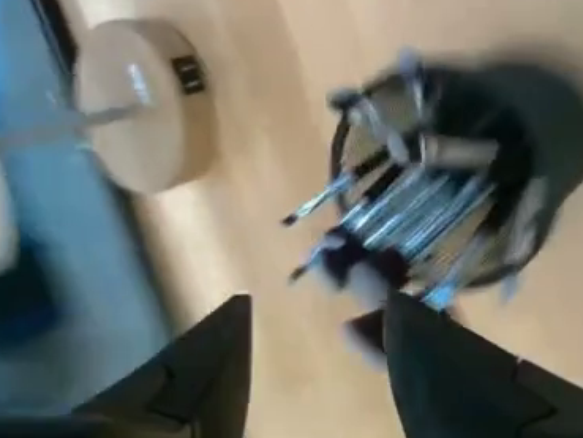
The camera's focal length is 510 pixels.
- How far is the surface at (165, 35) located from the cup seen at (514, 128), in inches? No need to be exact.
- 11 inches
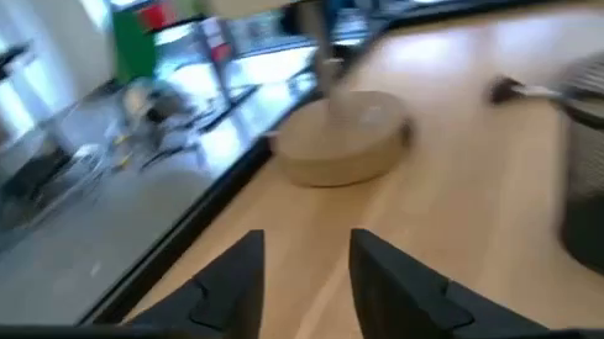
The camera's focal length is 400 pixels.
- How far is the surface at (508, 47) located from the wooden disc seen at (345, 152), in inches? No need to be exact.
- 12 inches
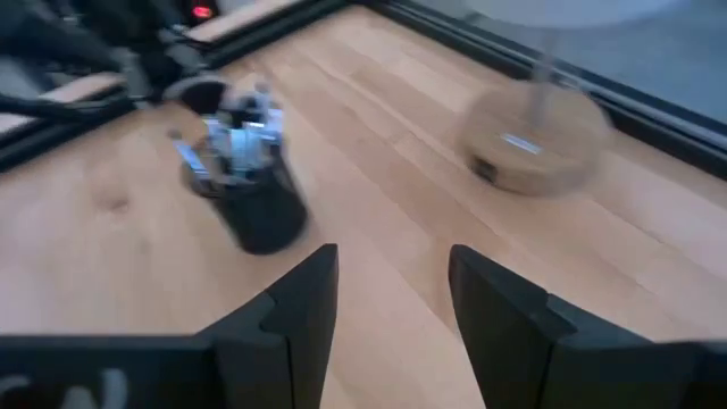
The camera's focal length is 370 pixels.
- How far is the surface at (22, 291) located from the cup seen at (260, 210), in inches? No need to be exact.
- 12 inches
